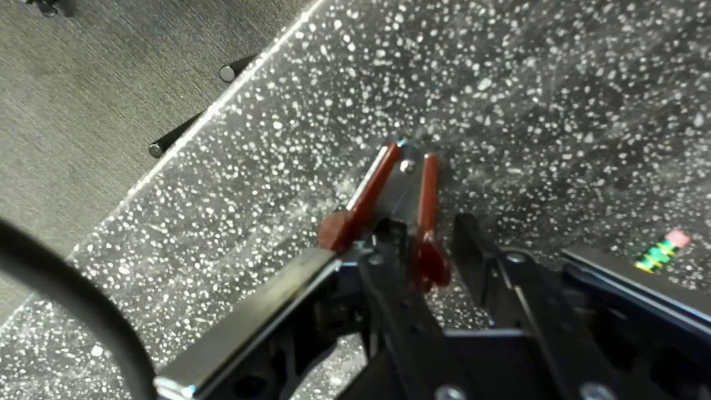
lens-to-pixel (602,264) distance: 12.7 centimetres
camera-to-pixel (341,238) distance: 14.7 centimetres
est. distance pixel (518,65) to pixel (166,28): 100.7 centimetres
depth reading for pixel (174,249): 18.3 centimetres
pixel (407,74) to pixel (341,238) straight line: 6.7 centimetres
real distance pixel (0,151) to pixel (174,249): 122.8 centimetres
